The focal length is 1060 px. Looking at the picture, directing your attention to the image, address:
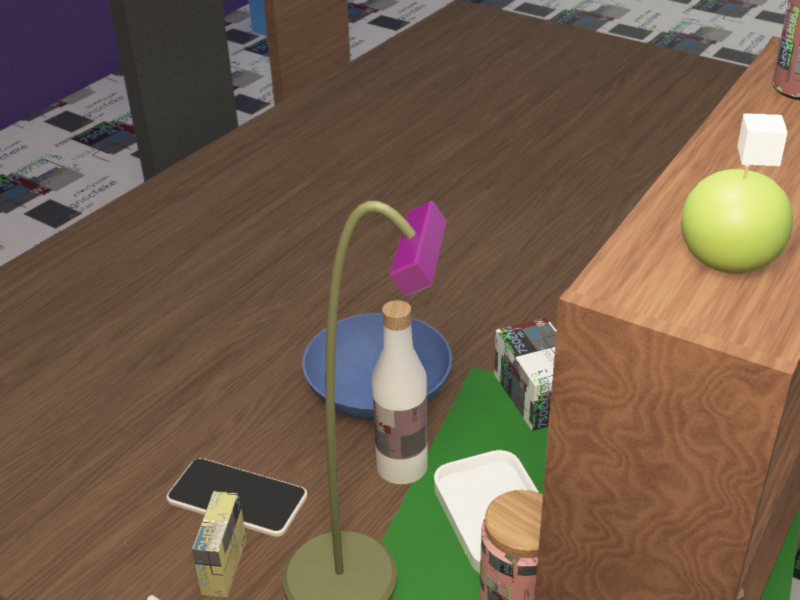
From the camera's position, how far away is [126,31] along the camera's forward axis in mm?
1921

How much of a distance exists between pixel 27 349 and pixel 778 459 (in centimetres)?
98.6

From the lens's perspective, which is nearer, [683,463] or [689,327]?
[689,327]

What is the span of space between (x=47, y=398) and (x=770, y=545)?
0.89m

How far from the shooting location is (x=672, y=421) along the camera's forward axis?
717 millimetres

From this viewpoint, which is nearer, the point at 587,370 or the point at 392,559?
the point at 587,370

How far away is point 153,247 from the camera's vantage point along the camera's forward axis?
1.62 meters

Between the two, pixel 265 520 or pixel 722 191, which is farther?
pixel 265 520

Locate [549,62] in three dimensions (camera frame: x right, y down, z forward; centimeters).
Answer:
(30.1, -47.8, 212.4)

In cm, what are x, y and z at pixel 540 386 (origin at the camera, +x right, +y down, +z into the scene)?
(16.5, 10.1, 123.9)

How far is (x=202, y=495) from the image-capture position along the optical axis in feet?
3.94

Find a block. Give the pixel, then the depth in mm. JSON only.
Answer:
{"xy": [762, 139], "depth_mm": 836}

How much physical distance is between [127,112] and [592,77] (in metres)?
1.85

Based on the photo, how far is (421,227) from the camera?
0.83 metres

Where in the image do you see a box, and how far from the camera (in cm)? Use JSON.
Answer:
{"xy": [219, 544], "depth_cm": 106.0}

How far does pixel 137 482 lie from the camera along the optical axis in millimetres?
1231

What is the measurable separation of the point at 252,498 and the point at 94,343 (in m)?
0.39

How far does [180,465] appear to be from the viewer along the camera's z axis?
1.25 metres

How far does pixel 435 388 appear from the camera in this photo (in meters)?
1.26
